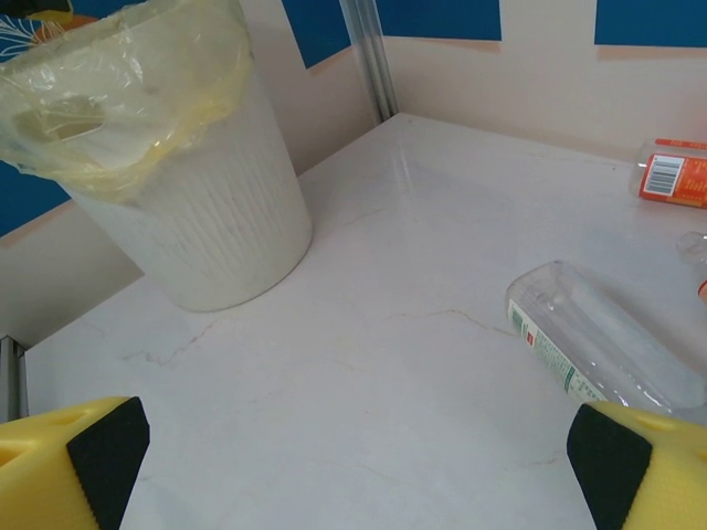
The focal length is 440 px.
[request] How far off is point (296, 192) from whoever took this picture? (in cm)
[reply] 53.7 centimeters
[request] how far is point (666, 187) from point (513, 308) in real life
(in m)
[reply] 0.215 meters
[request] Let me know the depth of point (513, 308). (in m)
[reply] 0.340 meters
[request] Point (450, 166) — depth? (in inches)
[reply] 24.1 inches
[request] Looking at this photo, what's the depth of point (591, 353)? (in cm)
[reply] 30.6 centimeters
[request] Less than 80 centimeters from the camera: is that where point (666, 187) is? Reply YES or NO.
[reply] YES
